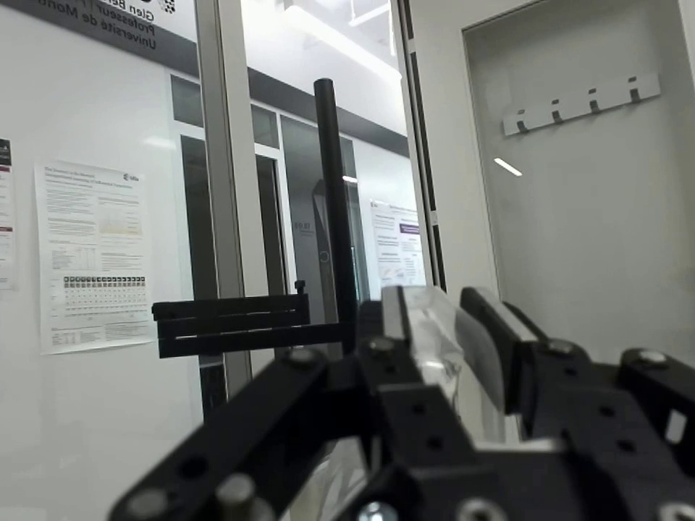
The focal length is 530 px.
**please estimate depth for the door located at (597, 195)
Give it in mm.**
1891 mm from the camera.

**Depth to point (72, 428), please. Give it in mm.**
Looks like 2239 mm.

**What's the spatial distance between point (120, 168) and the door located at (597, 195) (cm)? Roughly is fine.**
It's about 213 cm.

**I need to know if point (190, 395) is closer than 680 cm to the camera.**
Yes

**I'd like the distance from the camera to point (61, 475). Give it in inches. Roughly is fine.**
Looks like 85 in.

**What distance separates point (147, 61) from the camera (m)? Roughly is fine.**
It's about 2.79 m away.

